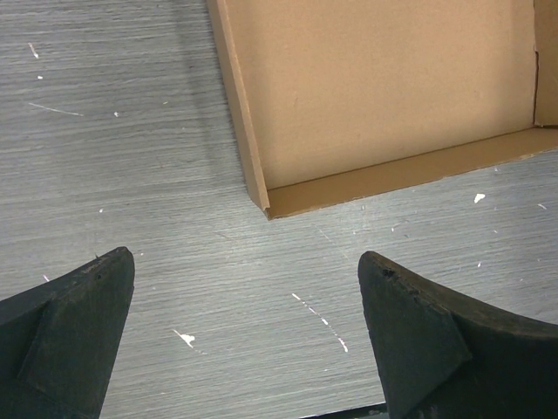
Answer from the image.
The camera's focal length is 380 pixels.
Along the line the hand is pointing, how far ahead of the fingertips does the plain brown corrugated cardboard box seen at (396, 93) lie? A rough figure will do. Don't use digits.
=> one hundred eighty-one millimetres
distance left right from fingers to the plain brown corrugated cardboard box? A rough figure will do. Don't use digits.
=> right: one hundred eighteen millimetres
